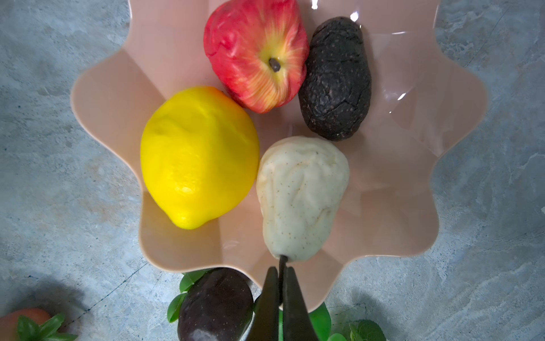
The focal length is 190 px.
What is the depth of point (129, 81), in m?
0.123
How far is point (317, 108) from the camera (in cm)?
13.4
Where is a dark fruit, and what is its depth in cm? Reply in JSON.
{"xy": [335, 88], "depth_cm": 12.9}
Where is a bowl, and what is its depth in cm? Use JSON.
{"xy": [428, 101], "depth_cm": 14.9}
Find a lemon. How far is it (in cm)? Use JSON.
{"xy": [199, 145], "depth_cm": 10.1}
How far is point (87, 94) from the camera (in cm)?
11.0
